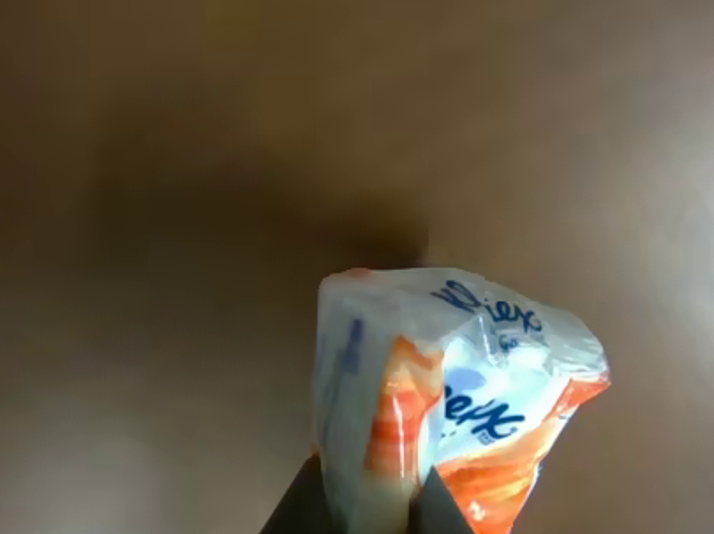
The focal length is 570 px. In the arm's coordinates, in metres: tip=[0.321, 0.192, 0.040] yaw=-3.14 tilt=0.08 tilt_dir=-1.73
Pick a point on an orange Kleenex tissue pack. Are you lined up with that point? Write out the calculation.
Orange Kleenex tissue pack: at (461, 369)
Going straight down, the gripper lands at: (365, 347)
Gap right in the image ≈ 0.014 m
Gap up in the image ≈ 0.021 m (measured in the arm's xy plane; from this camera angle, the point appears below the landing spot)
Image right, in the arm's axes = (cos(yaw), sin(yaw)) = (cos(-3.14), sin(-3.14)) = (-1.000, -0.002)
Image up, in the arm's axes = (-sin(yaw), cos(yaw)) = (0.002, -1.000)
Move = gap right × image right + gap up × image up = 0.014 × (-1.000, -0.002) + 0.021 × (0.002, -1.000) = (-0.014, -0.021) m
Target = tip + move = (0.321, 0.192) + (-0.014, -0.021) = (0.307, 0.171) m
Length of the move = √((-0.014)² + (-0.021)²) = 0.025 m
Lined up (within 0.02 m)? 0.025 ≥ 0.02, so no
